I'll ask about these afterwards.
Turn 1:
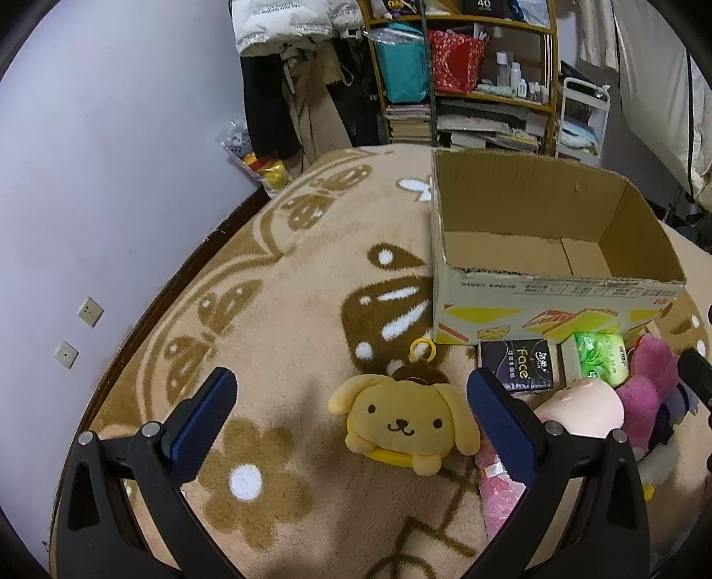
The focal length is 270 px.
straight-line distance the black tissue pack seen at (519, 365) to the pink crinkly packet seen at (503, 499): 107 mm.
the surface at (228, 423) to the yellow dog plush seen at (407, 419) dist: 168 mm.
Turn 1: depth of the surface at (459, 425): 156 mm.
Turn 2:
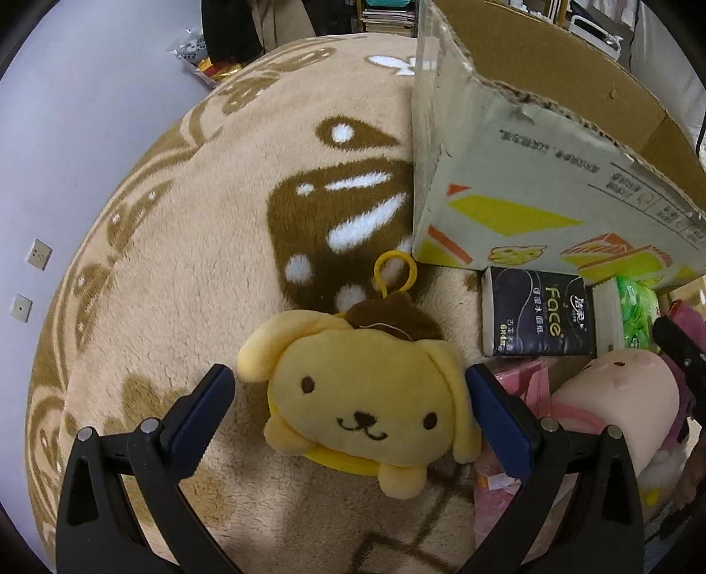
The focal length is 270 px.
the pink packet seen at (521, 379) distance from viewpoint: 99 mm.
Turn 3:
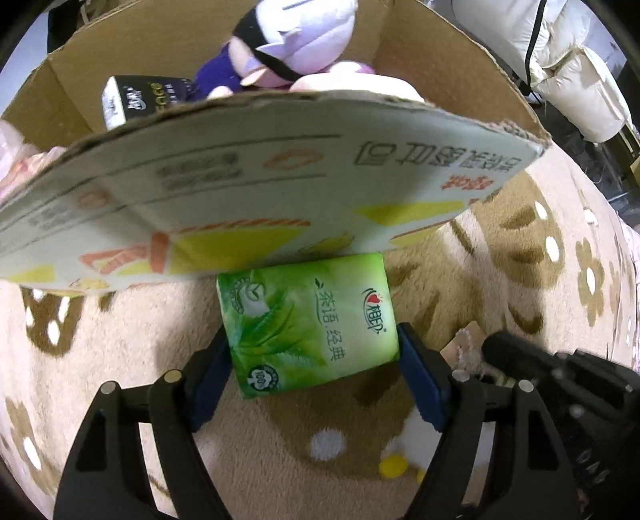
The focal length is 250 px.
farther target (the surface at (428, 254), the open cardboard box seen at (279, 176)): The surface at (428, 254).
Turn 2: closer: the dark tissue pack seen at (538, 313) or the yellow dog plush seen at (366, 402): The yellow dog plush.
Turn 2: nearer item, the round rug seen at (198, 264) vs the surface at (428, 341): The surface at (428, 341).
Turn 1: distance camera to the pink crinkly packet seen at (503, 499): 128 mm.
